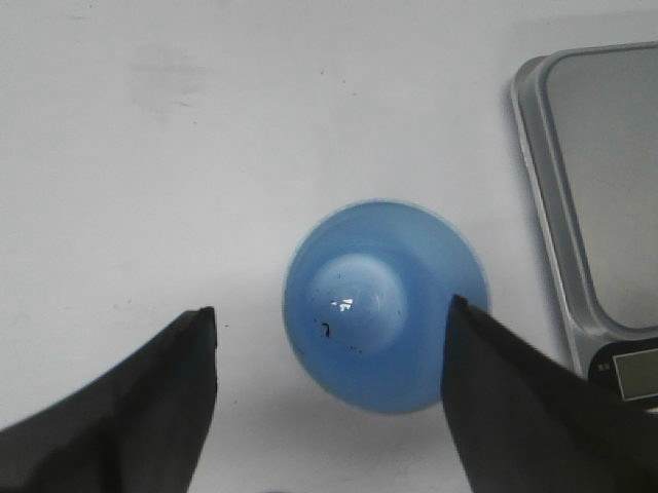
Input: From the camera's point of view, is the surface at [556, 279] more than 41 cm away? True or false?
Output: False.
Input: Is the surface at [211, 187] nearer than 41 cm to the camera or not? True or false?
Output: True.
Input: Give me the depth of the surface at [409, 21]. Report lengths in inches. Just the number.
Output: 11.7
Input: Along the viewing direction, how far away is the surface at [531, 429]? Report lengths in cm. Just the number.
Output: 7.8
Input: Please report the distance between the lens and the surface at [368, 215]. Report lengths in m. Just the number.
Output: 0.207
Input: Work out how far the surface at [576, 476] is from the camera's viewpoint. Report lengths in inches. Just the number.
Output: 2.6
